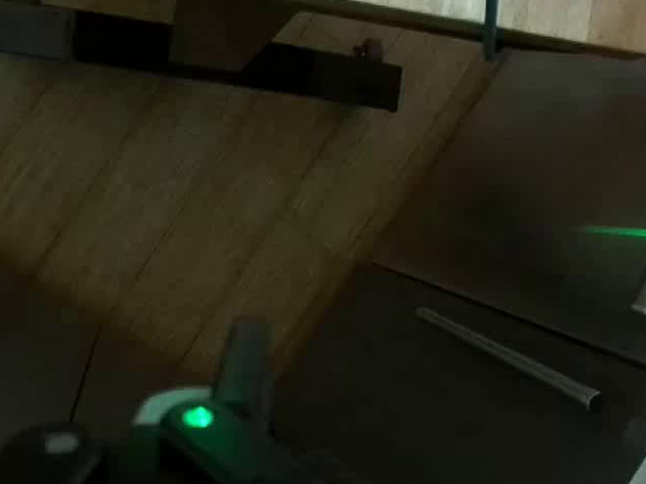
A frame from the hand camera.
As far as I can tell, the spot at (445, 257) is 953 mm from the camera.
As far as I can tell, the spot at (588, 456) is 496 mm from the camera.
As far as I can tell, the spot at (77, 193) is 1217 mm from the camera.
